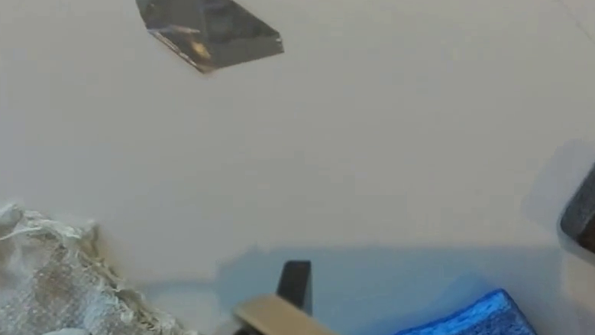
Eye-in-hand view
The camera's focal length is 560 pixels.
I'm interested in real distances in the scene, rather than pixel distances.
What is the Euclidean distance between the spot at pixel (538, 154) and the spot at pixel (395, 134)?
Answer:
Approximately 7.8 centimeters.
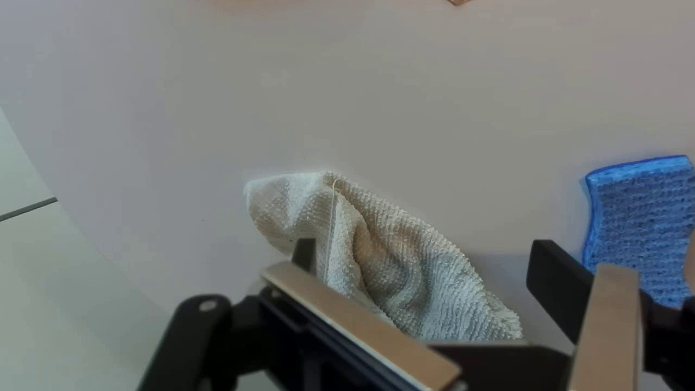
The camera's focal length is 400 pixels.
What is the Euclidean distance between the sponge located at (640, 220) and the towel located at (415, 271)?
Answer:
Approximately 17.0 centimeters.
